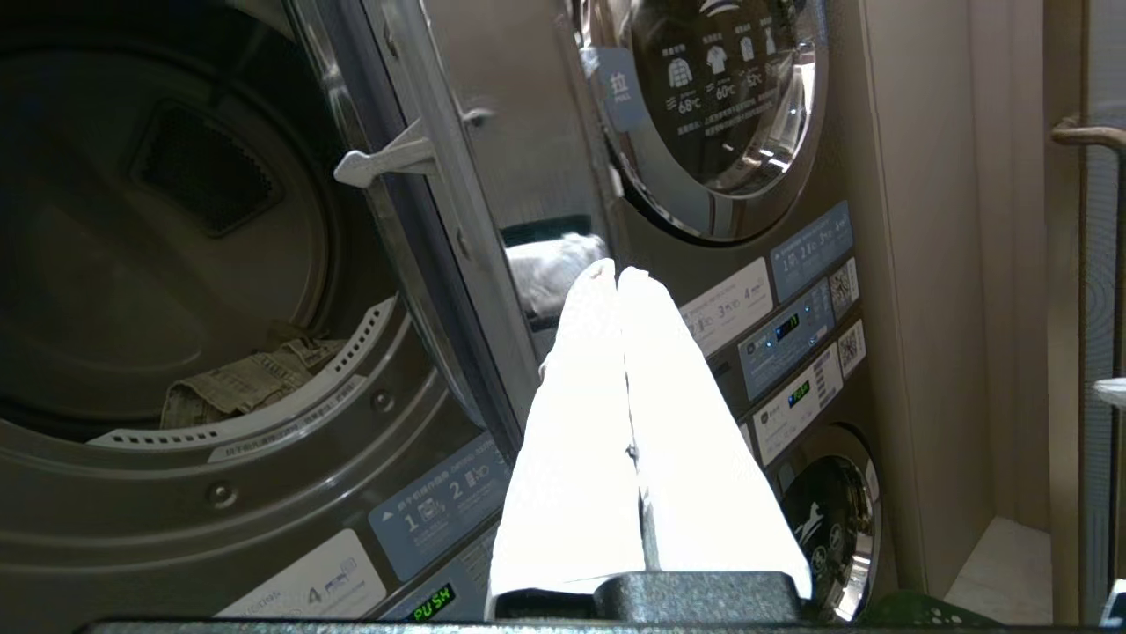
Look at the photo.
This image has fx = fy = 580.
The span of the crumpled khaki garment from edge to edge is 51 millimeters.
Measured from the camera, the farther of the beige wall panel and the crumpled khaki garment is the beige wall panel.
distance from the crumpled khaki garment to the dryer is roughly 161 millimeters
